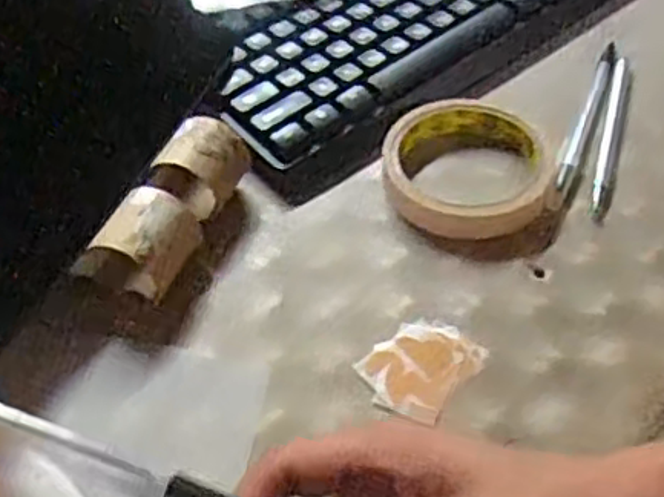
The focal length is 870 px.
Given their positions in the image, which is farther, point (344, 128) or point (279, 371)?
point (344, 128)

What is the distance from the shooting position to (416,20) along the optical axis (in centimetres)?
55.3

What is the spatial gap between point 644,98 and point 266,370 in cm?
29.5

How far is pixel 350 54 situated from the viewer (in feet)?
1.75

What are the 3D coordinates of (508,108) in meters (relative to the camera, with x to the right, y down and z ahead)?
(0.104, -0.083, 0.523)

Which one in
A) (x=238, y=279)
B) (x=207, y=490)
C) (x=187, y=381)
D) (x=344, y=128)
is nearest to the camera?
(x=207, y=490)

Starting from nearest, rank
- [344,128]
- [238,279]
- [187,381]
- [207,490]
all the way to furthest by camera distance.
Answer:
[207,490]
[187,381]
[238,279]
[344,128]

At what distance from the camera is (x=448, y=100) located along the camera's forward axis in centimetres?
51.8

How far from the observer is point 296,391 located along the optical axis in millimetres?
404

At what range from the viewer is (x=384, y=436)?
0.978ft

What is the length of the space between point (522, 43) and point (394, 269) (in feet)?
0.66

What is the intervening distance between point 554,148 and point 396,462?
11.21 inches

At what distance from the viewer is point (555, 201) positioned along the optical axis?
47.5 cm

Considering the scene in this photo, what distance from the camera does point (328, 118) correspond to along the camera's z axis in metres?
0.50

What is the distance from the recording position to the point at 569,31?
0.58 meters

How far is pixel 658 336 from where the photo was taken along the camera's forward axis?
1.382 feet

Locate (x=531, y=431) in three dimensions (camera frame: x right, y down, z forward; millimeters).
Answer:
(87, 80, 394)

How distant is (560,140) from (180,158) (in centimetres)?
22.5

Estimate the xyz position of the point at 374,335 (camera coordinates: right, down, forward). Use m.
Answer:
(0.021, 0.042, 0.427)

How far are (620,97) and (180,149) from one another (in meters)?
0.27

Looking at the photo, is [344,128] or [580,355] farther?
[344,128]

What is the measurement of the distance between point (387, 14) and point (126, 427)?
31.3 centimetres

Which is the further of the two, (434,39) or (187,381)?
(434,39)
